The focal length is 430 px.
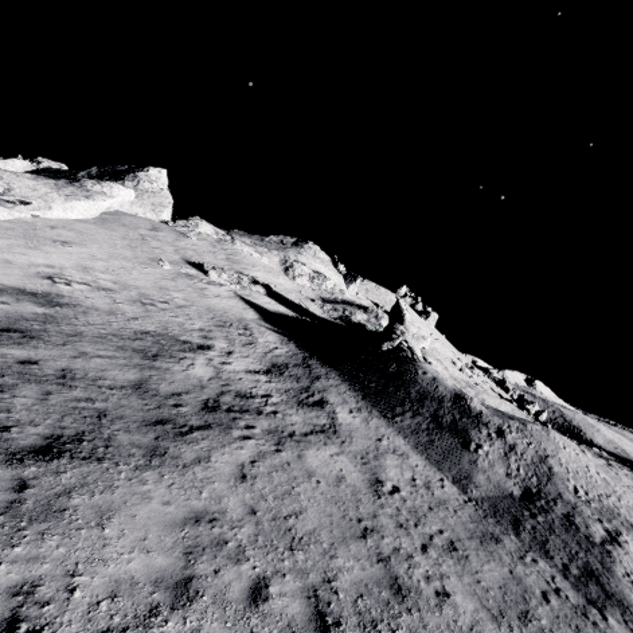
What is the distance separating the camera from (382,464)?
14.6m

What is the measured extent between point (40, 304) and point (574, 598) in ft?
62.0

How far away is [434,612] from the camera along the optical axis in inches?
322

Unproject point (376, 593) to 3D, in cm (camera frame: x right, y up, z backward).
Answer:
(110, -495, -805)

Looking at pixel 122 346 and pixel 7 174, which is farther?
pixel 7 174

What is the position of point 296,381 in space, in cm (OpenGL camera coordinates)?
(-91, -296, -2033)

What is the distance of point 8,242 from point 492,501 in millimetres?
23789

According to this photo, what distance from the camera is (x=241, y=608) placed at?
6.51 metres

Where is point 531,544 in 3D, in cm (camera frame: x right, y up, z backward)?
(630, -664, -1288)

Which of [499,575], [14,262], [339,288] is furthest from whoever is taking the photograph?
[339,288]

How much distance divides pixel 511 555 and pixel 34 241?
24807mm

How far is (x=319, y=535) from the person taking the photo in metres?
9.17

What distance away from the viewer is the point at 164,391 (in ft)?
45.7

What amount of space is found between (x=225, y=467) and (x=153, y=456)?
5.51 feet

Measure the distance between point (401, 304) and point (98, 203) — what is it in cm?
2437

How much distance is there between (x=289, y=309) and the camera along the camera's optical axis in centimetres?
3472

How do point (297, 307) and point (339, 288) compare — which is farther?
point (339, 288)

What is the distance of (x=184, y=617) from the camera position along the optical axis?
595cm

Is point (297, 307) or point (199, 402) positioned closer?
point (199, 402)

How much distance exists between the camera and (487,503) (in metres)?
14.7

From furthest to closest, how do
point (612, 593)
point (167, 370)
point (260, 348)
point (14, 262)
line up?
point (260, 348) → point (14, 262) → point (167, 370) → point (612, 593)

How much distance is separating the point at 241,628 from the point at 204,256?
33.3 metres

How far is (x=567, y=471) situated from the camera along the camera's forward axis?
19.0 m
